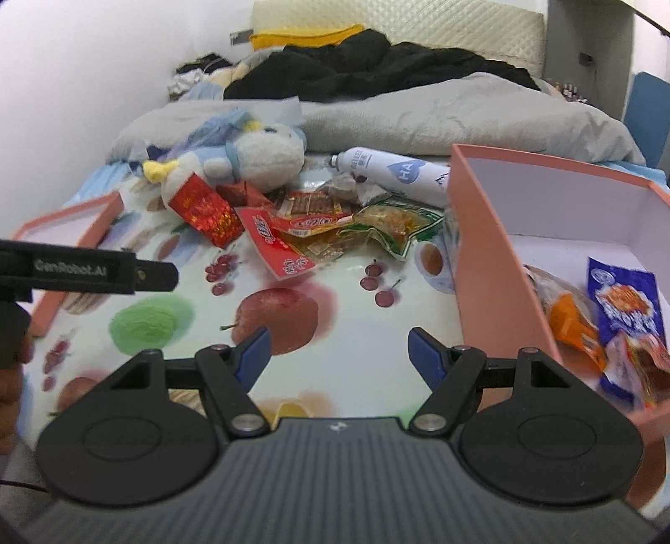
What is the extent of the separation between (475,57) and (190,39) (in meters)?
1.77

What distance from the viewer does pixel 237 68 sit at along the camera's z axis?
3.766 feet

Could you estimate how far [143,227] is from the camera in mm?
410

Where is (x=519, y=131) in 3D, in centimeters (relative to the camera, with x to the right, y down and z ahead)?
(33.4, -23.8, 47.8)

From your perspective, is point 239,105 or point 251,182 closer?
point 251,182

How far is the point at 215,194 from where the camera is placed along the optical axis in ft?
1.23

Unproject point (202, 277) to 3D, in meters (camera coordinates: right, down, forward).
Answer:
(-0.155, 0.021, 0.326)

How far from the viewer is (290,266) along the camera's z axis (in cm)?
30.8

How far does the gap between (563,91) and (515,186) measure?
6.214ft

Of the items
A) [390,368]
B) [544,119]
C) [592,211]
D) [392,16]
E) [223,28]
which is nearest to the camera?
[390,368]

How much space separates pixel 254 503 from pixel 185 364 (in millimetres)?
57

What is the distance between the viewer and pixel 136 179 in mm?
562

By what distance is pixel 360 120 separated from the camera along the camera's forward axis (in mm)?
514

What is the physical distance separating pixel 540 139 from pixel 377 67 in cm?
45.9

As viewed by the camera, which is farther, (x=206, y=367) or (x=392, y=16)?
(x=392, y=16)

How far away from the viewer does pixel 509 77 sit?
1048 mm

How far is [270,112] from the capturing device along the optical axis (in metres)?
0.43

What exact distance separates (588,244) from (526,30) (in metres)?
1.78

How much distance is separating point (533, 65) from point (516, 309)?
2.01 metres

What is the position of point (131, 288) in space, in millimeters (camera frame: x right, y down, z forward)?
(-110, 16, 136)

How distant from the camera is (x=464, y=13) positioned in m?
1.25

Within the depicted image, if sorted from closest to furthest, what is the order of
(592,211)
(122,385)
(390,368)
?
1. (122,385)
2. (390,368)
3. (592,211)

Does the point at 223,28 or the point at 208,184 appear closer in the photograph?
the point at 208,184
